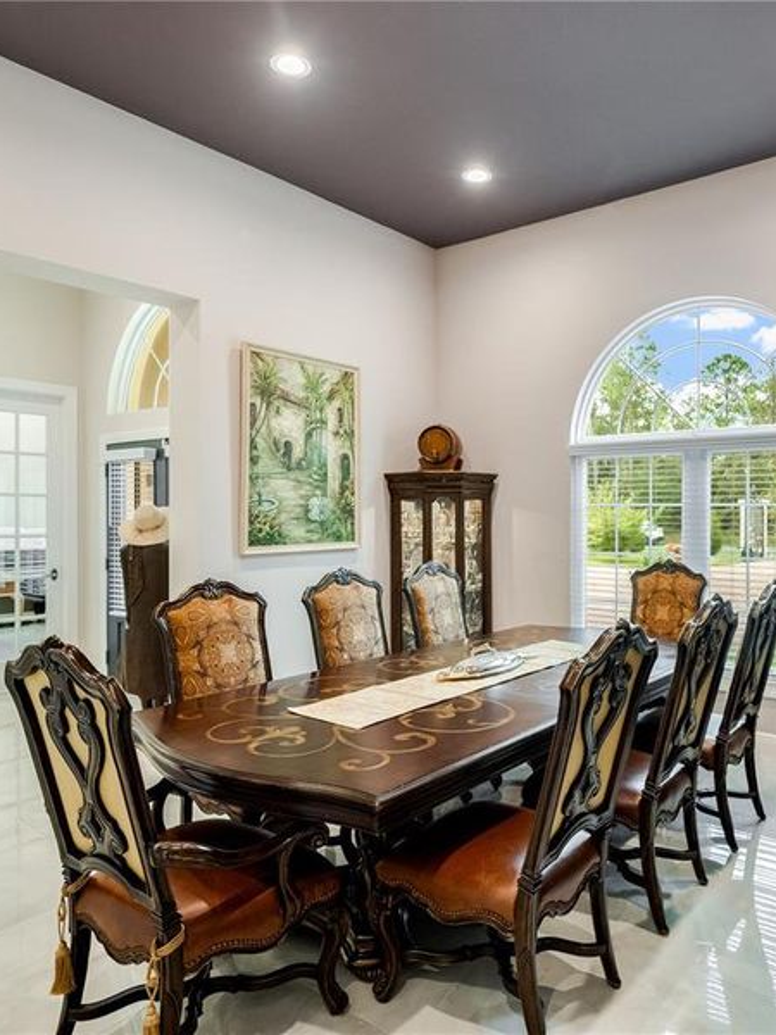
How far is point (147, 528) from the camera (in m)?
4.56
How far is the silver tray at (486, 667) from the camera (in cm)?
307.4
